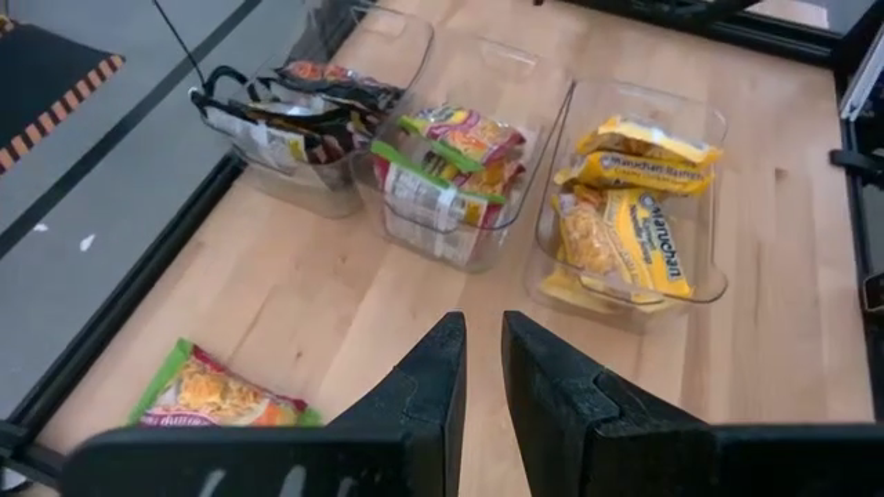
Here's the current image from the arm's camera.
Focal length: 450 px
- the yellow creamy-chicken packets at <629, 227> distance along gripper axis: 326 mm
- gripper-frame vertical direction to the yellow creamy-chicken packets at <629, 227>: Down
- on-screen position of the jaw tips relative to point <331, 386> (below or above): Above
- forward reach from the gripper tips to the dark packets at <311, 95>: 368 mm
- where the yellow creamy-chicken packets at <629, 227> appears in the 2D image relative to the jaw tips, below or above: Above
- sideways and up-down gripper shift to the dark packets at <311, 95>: Left: 143 mm, up: 52 mm
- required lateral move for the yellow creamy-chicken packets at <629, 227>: Right
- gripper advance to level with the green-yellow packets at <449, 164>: 382 mm
